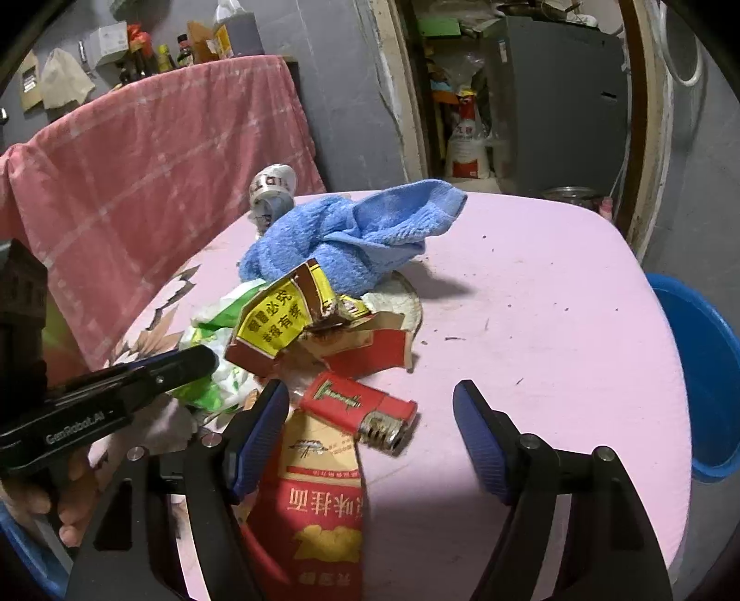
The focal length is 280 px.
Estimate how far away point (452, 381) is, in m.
0.126
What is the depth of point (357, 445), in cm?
11.2
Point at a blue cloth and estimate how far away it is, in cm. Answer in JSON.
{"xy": [360, 241], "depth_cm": 14.8}
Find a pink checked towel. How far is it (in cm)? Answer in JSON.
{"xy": [173, 161], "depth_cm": 27.0}
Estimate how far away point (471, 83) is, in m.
1.107
